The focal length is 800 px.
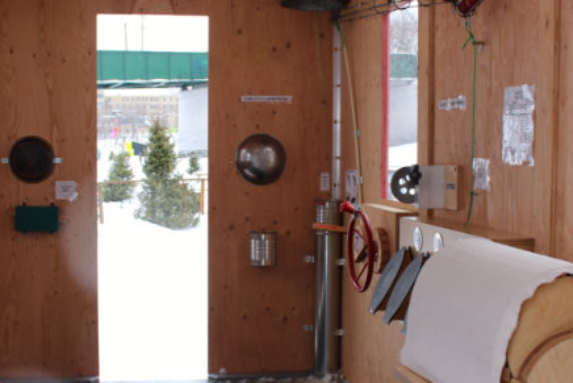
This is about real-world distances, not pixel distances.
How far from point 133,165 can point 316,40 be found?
13383 mm

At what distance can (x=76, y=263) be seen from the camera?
6.20 m

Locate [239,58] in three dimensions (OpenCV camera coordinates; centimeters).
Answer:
(-37, -104, 627)

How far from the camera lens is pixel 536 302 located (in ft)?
7.91

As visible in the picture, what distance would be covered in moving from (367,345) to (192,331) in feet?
9.37

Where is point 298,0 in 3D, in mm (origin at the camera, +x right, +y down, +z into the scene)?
(90, -1399, 5887)

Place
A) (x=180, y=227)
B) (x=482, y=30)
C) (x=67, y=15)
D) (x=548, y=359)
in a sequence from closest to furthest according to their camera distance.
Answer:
(x=548, y=359) → (x=482, y=30) → (x=67, y=15) → (x=180, y=227)

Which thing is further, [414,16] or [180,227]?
[180,227]

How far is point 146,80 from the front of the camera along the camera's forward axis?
13357mm

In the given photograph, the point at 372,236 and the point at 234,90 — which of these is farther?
the point at 234,90

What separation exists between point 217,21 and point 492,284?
4175mm

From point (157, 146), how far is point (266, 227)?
11.3 m

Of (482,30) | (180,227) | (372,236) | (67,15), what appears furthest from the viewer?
(180,227)

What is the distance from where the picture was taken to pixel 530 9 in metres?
3.29

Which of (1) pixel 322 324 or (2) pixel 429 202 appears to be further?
(1) pixel 322 324

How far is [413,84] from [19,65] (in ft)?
9.95

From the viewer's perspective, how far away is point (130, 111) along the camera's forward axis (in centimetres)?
2041

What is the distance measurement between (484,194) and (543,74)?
2.56 ft

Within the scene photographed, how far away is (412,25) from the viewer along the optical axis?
16.2ft

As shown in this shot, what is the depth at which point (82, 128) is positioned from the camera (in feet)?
20.1

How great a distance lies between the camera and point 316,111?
639 centimetres

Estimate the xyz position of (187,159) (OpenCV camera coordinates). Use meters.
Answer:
(-2.45, -0.78, 19.61)

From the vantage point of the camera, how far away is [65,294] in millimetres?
6199
